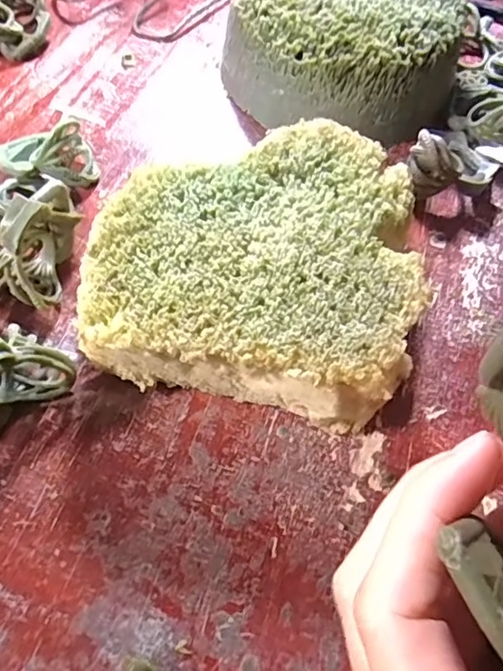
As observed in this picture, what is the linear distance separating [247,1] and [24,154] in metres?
0.115

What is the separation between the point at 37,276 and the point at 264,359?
104mm

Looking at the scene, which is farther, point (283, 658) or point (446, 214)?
point (446, 214)

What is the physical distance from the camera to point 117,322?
0.503ft

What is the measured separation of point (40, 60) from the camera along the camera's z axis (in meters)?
0.260

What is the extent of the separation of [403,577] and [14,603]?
0.114 m

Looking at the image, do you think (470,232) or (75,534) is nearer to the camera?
(75,534)

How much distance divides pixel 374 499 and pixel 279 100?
16.8cm

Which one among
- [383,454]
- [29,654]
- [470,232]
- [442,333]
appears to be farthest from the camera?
[470,232]

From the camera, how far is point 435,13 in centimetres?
21.6

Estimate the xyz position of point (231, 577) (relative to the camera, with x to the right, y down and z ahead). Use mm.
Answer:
(-6, 71, 162)

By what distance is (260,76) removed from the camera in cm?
22.7

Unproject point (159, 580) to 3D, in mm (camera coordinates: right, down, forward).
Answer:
(-27, 71, 161)

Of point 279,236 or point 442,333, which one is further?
point 442,333

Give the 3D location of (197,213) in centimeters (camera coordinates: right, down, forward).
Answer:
(-1.7, -3.9, 16.9)

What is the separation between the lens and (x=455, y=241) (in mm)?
219

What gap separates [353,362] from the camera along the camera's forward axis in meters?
0.147

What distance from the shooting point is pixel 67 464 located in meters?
0.175

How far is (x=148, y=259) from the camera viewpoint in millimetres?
163

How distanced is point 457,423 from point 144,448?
10.6 centimetres

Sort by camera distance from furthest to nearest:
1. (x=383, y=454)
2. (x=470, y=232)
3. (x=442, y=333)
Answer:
(x=470, y=232) → (x=442, y=333) → (x=383, y=454)

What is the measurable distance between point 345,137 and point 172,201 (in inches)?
2.60

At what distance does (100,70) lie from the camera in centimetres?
25.9
